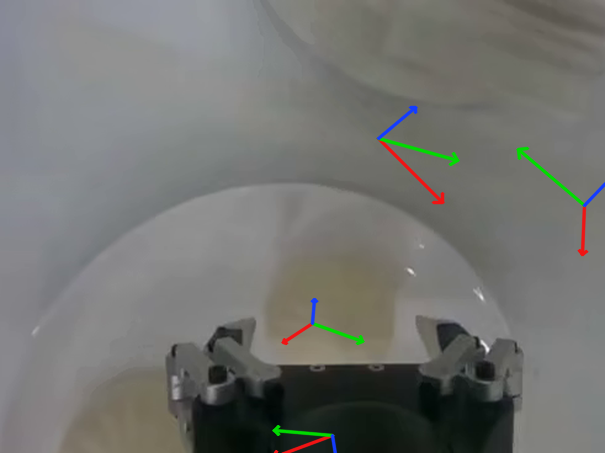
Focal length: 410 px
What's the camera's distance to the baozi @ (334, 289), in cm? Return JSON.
{"value_cm": 25.5}
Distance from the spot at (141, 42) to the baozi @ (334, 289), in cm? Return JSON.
{"value_cm": 18.7}
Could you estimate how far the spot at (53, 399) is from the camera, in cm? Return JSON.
{"value_cm": 23.1}
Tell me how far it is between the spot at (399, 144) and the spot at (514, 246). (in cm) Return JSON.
{"value_cm": 11.2}
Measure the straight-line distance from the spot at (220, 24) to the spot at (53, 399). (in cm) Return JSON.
{"value_cm": 23.9}
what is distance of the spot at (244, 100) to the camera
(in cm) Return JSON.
{"value_cm": 25.1}
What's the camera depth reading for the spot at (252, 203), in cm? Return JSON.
{"value_cm": 22.8}
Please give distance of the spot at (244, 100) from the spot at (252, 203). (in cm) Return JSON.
{"value_cm": 6.9}
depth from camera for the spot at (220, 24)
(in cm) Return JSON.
{"value_cm": 24.8}
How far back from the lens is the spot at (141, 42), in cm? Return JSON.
{"value_cm": 24.1}
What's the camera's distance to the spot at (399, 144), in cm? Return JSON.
{"value_cm": 26.7}
